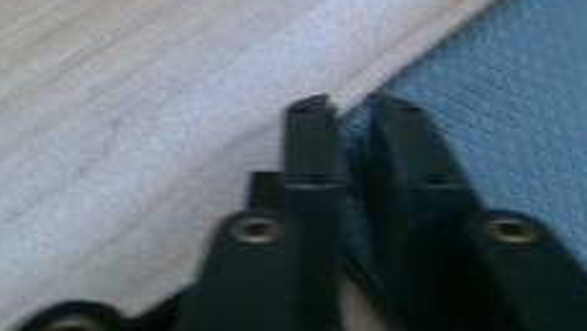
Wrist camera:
Query: I'd like the distance from the camera to the point at (83,111). Report lengths in centimetres. Round it.
Result: The camera is 12cm from the point at (83,111).
Query: how far away is the point at (90,111) from the camera in this shot
Report lengths in centimetres. Round it.
Result: Roughly 12cm.
Query: For the point at (449,216) and the point at (201,50), which is farther from the camera?
Result: I'd go with the point at (201,50).
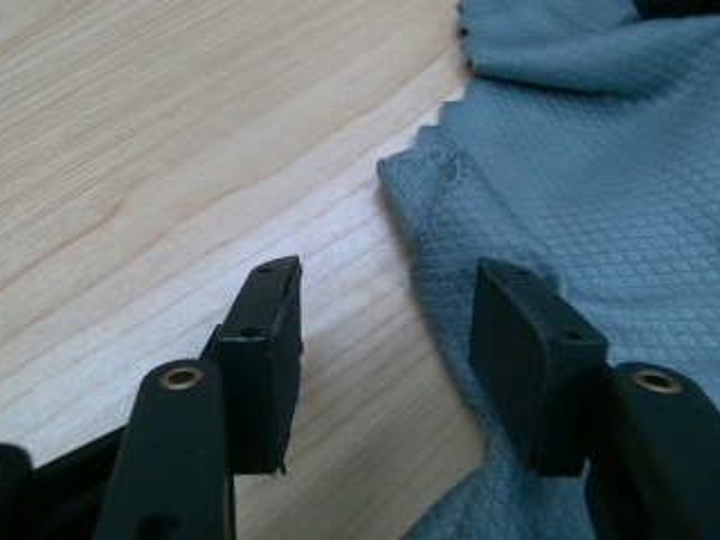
Query: I'd like the distance from the camera to the point at (511,268). Report lengths in centimetres. Round it.
Result: The camera is 9cm from the point at (511,268).
Query: how far away is the point at (435,392) from the camera in this shot
Report lengths in centimetres. Round it.
Result: Roughly 11cm.
Query: For the point at (417,516) and the point at (565,64), which is farther from the camera?
Result: I'd go with the point at (565,64).
